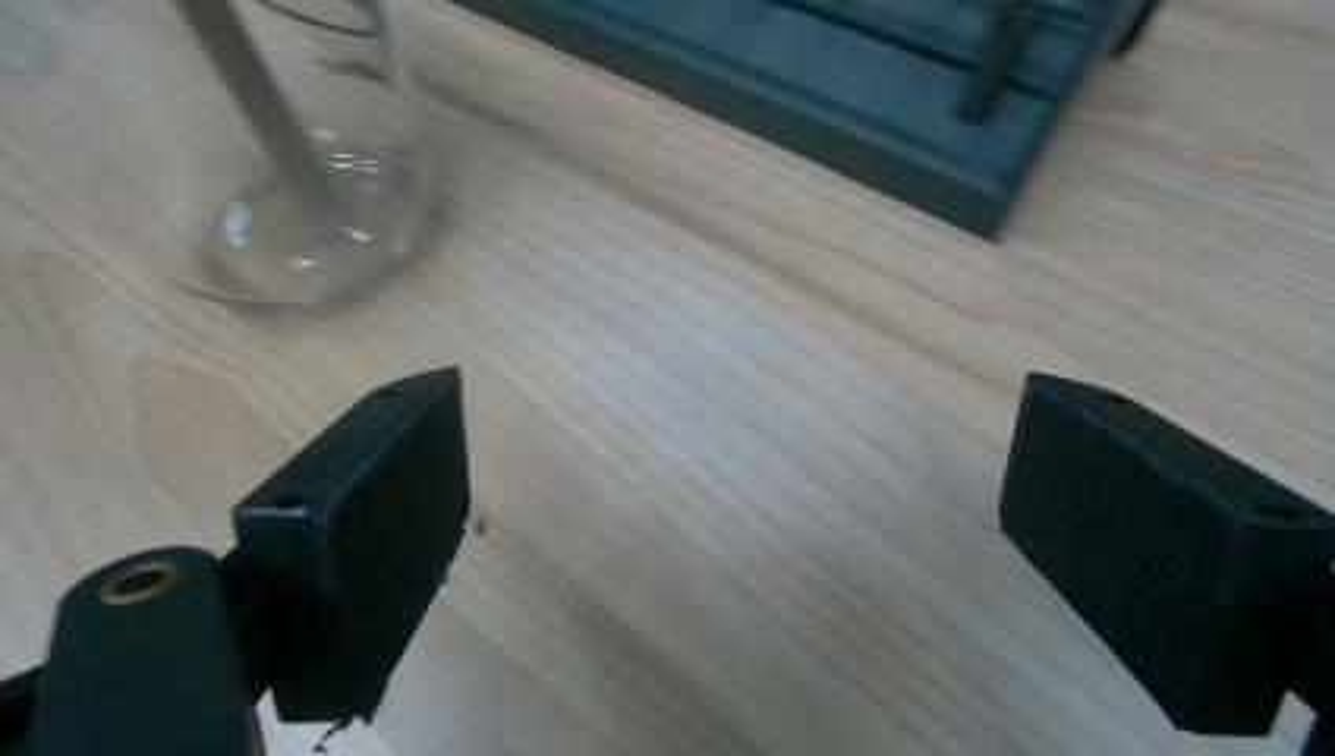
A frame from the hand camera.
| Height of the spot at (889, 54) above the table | 0.021 m |
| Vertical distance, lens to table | 0.125 m |
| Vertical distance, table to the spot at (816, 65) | 0.017 m |
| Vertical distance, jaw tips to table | 0.027 m |
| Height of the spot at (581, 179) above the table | 0.000 m |
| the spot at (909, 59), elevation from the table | 0.022 m |
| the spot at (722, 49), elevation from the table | 0.015 m |
